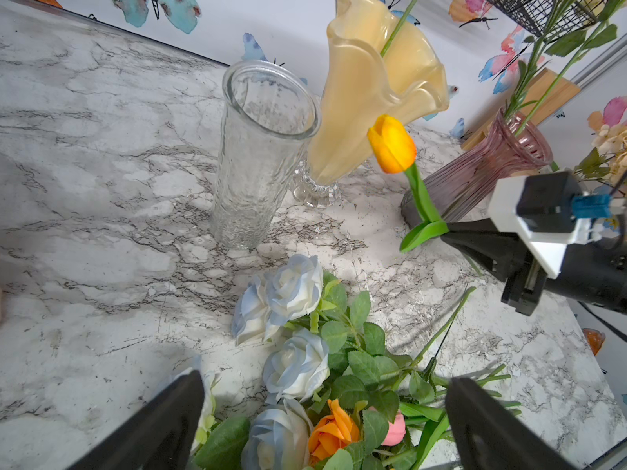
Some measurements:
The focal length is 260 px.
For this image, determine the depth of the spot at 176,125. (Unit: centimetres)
approx. 40 cm
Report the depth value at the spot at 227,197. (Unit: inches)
approx. 10 in
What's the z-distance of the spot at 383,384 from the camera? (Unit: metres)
approx. 0.29 m
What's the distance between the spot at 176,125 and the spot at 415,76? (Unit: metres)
approx. 0.33 m
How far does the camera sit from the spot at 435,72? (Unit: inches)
approx. 10 in
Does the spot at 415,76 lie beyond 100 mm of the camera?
yes
